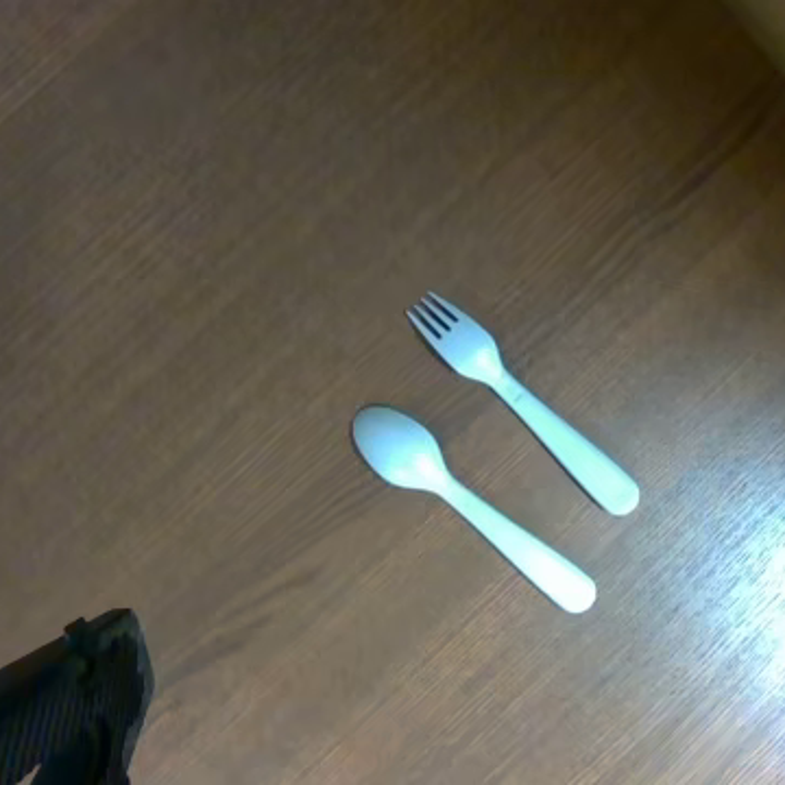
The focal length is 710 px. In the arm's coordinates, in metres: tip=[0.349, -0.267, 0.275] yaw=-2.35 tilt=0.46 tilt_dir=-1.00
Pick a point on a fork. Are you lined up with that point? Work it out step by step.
Fork: pixel (459, 339)
Spot straight below the gripper: (434, 468)
Offset right in the picture ~ 0.012 m
Offset up in the picture ~ 0.067 m
Picture right, in the arm's axes = (cos(yaw), sin(yaw)) = (cos(-2.35), sin(-2.35)) = (-0.703, -0.711)
Picture up, in the arm's axes = (-sin(yaw), cos(yaw)) = (0.711, -0.703)
Move = offset right * picture right + offset up * picture up = 0.012 * (-0.703, -0.711) + 0.067 * (0.711, -0.703) = (0.039, -0.056) m
Target = tip + move = (0.349, -0.267) + (0.039, -0.056) = (0.388, -0.323) m
Length of the move = sqrt(0.039**2 + (-0.056)**2) = 0.068 m
Lined up (within 0.02 m)? 0.068 >= 0.02, so no
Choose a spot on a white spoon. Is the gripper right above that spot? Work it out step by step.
White spoon: pixel (400, 450)
Spot straight below the gripper: (434, 468)
Offset right in the picture ~ -0.018 m
Offset up in the picture ~ 0.009 m
Picture right, in the arm's axes = (cos(yaw), sin(yaw)) = (cos(-2.35), sin(-2.35)) = (-0.703, -0.711)
Picture up, in the arm's axes = (-sin(yaw), cos(yaw)) = (0.711, -0.703)
Move = offset right * picture right + offset up * picture up = -0.018 * (-0.703, -0.711) + 0.009 * (0.711, -0.703) = (0.019, 0.006) m
Target = tip + move = (0.349, -0.267) + (0.019, 0.006) = (0.368, -0.261) m
Length of the move = sqrt(0.019**2 + 0.006**2) = 0.01992 m
Lined up (within 0.02 m)? 0.01992 < 0.02, so yes
